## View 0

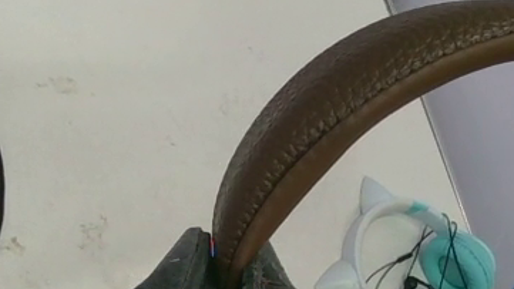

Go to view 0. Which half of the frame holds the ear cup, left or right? Right
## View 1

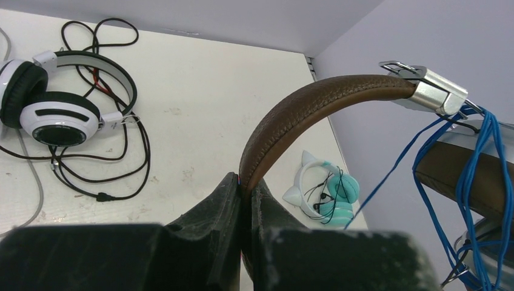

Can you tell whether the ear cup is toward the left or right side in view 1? Right
